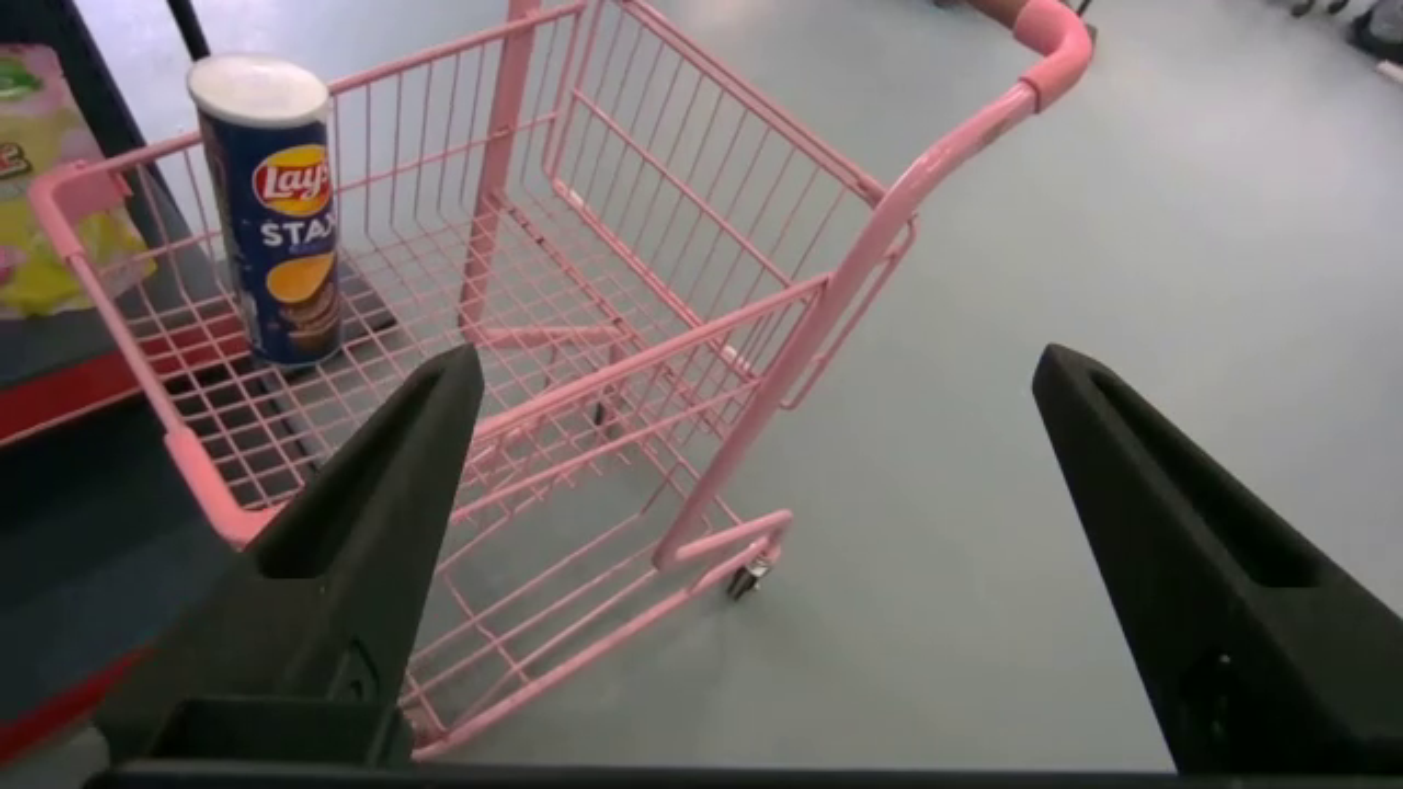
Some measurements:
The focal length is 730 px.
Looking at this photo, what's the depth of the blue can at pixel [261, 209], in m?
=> I'd say 0.426 metres.
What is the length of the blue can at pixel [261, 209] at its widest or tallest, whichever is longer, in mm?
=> Around 205 millimetres long.
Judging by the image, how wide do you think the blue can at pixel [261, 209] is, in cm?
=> About 6.5 centimetres.
